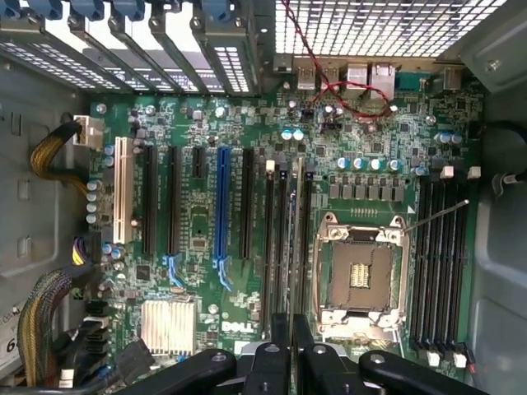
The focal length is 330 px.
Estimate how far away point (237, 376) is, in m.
0.093
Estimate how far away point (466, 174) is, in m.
0.250
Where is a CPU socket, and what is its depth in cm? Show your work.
Position in the image: (360, 276)
Opposite edges: (356, 337), (363, 226)
Size in pixels = √((363 − 356)² + (337 − 226)²) = 111 px
Actual size ≈ 9.1 cm
Depth = focal length × actual size ÷ size in pixels = 330 × 9.1 ÷ 111 = 27.1 cm
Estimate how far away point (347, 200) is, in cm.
26.8
